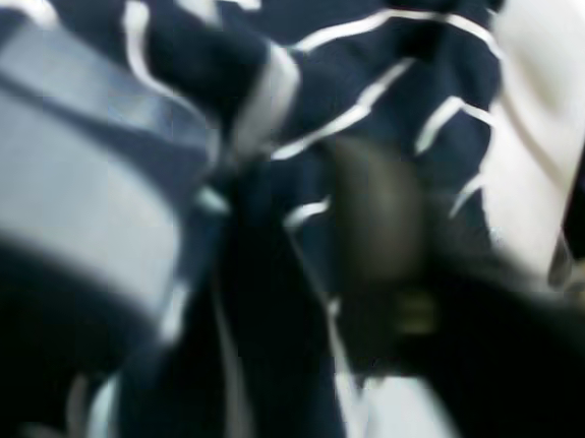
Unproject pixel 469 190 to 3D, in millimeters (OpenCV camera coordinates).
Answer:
(58, -10, 189)

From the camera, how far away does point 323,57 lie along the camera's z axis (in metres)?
0.18

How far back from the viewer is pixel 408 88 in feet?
0.64

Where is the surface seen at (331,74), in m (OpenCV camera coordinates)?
(0.012, -0.046, 0.176)

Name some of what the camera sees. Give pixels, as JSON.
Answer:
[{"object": "t-shirt", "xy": [239, 262]}]

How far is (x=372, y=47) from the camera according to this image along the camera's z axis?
191 mm

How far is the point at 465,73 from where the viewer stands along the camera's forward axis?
20.6cm

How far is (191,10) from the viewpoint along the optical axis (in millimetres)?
138

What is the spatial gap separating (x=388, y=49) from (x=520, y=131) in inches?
4.33

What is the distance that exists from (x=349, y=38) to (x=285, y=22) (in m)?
0.02

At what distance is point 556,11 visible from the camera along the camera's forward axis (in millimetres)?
295

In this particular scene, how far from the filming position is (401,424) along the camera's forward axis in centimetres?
20.4

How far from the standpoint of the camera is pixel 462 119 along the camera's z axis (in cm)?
19.5
